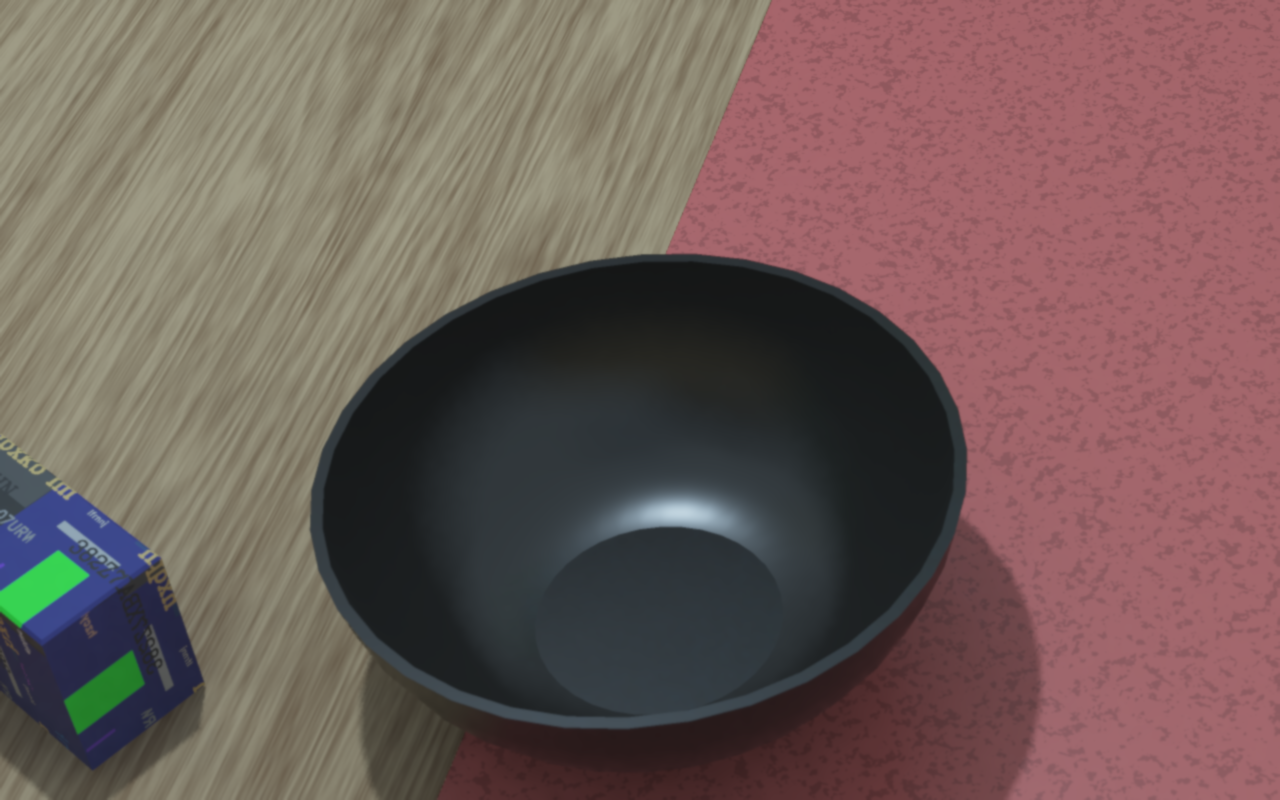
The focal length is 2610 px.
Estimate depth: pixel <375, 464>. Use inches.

As far as I can tell, pixel <375, 464> is 25.5 inches from the camera.

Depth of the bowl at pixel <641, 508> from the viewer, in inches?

The bowl at pixel <641, 508> appears at a camera distance of 26.6 inches.

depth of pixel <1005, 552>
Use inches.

Pixel <1005, 552> lies at roughly 26.0 inches from the camera.

